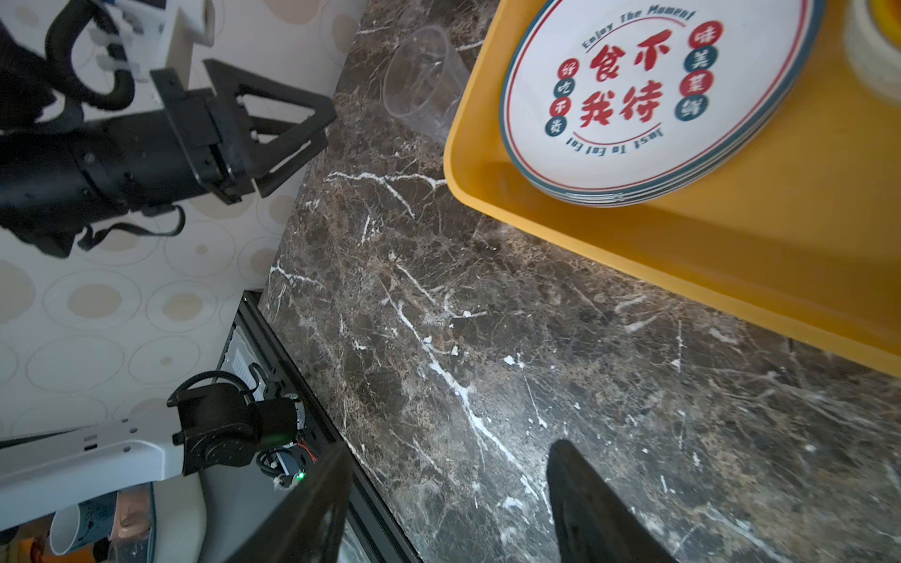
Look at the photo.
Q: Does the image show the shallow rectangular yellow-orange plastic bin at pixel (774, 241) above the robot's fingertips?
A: Yes
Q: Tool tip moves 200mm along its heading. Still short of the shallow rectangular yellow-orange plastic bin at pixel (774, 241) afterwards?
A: No
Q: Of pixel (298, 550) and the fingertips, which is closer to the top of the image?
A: The fingertips
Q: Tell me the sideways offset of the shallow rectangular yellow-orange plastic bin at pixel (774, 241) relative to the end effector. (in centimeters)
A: 21.0cm right
